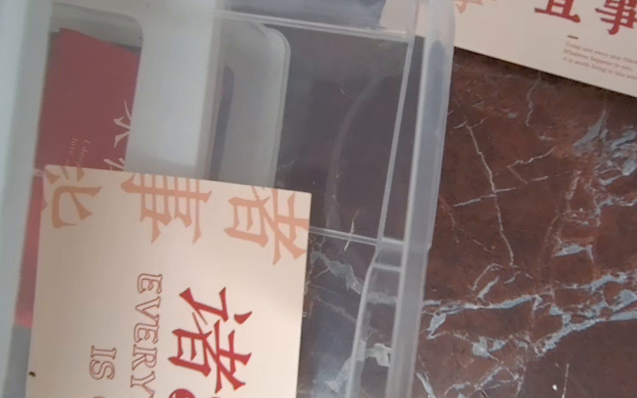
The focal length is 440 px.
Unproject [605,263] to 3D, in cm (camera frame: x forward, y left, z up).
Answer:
(18.3, -13.0, -2.7)

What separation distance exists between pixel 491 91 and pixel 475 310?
3.80 inches

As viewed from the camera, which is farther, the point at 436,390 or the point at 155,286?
the point at 436,390

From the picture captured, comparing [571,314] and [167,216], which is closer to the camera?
[167,216]

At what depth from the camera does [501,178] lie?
195mm

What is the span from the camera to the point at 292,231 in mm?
141

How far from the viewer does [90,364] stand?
0.520ft

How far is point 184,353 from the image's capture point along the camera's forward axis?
0.152 metres

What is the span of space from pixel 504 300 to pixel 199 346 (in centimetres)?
13.2

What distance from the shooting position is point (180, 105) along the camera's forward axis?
0.164m

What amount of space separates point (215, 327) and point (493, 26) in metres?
0.165

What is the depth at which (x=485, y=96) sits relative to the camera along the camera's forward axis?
196 mm

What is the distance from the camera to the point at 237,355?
14.8cm

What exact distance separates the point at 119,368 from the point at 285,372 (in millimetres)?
55

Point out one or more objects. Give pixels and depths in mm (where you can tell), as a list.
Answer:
- beige postcard [186,365]: 152 mm
- red postcard [90,92]
- drawer [401,196]

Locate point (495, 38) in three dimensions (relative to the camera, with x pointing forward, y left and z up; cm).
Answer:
(19.1, -8.2, 6.9)

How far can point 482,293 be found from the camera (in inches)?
7.86
